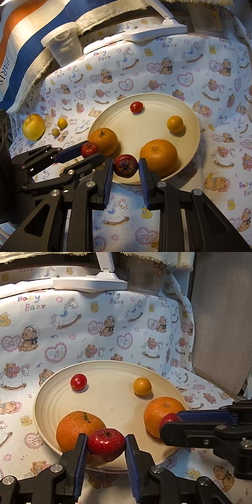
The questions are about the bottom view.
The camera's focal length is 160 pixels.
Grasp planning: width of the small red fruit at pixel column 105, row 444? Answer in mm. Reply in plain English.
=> From the image, the width of the small red fruit at pixel column 105, row 444 is estimated at 25 millimeters.
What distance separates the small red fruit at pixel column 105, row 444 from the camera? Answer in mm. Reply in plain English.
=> From where the picture was taken, the small red fruit at pixel column 105, row 444 is about 104 millimeters away.
